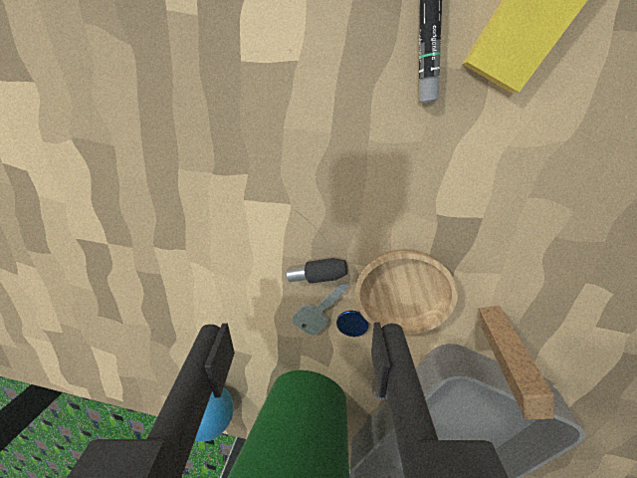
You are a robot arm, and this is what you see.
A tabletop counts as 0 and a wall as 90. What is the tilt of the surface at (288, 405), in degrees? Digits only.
83

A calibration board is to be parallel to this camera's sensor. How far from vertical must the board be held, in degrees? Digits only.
62

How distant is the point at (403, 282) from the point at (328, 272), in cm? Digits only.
5

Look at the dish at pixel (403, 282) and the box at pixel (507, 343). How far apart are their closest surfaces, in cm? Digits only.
2

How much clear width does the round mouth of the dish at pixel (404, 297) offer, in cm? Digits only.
5

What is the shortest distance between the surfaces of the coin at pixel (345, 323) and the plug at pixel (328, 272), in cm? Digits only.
3

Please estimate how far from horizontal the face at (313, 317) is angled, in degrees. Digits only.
0

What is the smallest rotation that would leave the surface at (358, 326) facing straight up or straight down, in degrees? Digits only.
0

